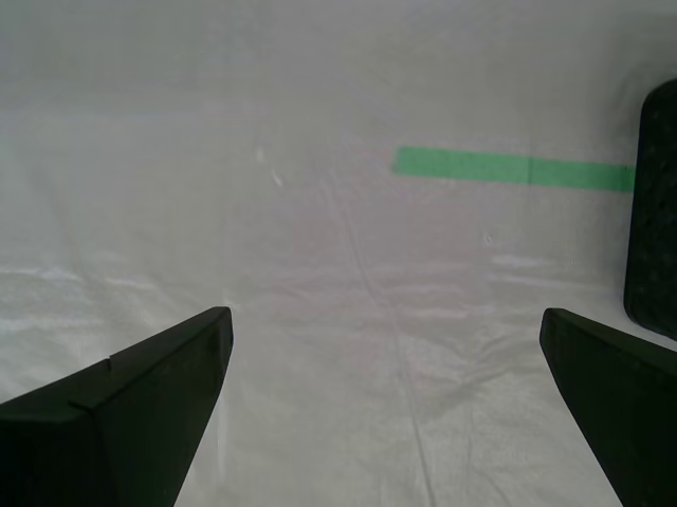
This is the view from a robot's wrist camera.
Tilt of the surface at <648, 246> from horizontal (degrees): 83
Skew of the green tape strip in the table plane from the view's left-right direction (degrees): 3
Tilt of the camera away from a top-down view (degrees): 5
